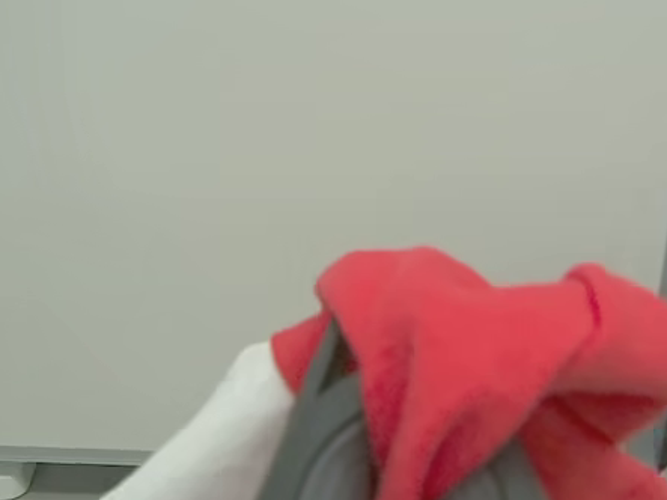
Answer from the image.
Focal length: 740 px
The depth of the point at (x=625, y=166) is 0.616 m.
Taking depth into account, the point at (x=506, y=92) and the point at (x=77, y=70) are 0.364 m apart.
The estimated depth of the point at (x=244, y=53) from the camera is 0.621 m.
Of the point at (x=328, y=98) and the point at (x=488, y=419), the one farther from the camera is the point at (x=328, y=98).
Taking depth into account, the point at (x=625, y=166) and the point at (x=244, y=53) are 0.338 m apart.
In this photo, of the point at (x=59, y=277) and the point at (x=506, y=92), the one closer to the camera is the point at (x=506, y=92).
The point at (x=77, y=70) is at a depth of 0.647 m.
